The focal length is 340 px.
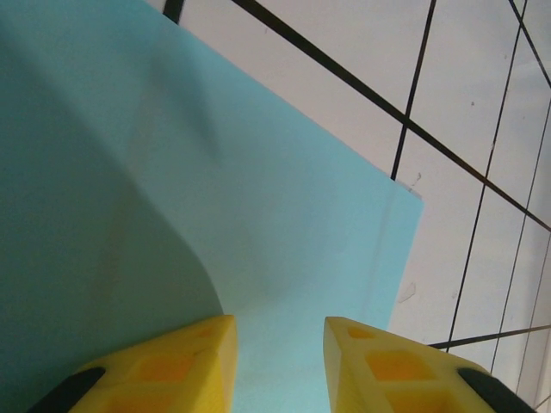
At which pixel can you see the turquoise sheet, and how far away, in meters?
[258,215], 0.096 meters

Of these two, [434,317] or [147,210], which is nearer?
[147,210]

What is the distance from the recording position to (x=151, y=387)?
0.059 meters

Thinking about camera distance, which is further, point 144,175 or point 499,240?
point 499,240

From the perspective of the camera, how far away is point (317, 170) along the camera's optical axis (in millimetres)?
109

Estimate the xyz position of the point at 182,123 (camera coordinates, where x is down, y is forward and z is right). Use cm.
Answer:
(-2.0, 7.8, -2.1)

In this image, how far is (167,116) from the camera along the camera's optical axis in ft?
0.249

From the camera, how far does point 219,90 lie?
0.083 meters

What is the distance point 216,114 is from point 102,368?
0.060 m

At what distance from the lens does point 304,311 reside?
0.114 meters

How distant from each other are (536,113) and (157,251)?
0.958 ft

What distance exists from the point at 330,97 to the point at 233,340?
7.8cm

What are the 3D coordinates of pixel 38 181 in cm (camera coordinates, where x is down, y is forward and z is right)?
(-0.5, 6.2, -4.3)

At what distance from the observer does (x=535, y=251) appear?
306 mm

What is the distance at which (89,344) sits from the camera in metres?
0.072

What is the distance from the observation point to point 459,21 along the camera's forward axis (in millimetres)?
156

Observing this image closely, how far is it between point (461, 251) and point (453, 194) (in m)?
0.039

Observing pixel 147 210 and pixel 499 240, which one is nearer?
pixel 147 210
